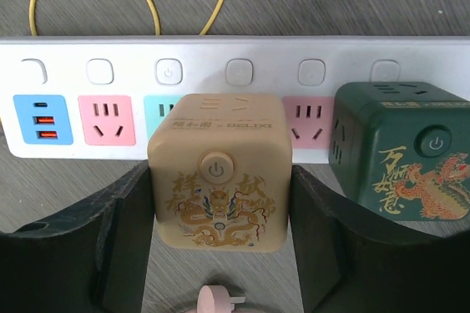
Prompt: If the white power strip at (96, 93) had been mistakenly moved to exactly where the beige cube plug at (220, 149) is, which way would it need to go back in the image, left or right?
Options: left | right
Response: left

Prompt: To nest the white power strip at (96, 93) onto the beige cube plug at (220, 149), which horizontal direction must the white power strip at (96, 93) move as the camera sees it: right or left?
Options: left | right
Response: right

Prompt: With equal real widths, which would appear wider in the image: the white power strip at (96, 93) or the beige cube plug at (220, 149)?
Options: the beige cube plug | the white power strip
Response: the beige cube plug

